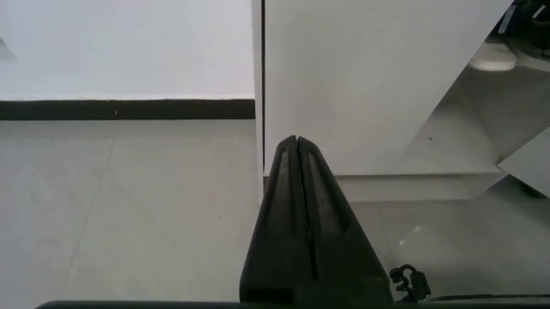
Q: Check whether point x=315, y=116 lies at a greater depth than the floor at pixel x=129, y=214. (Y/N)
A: N.
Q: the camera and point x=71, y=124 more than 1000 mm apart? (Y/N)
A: N.
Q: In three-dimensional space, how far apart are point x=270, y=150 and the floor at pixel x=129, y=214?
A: That's roughly 34.5 cm.
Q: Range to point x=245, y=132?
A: The depth is 67.2 cm.
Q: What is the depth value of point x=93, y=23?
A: Approximately 50.4 cm.
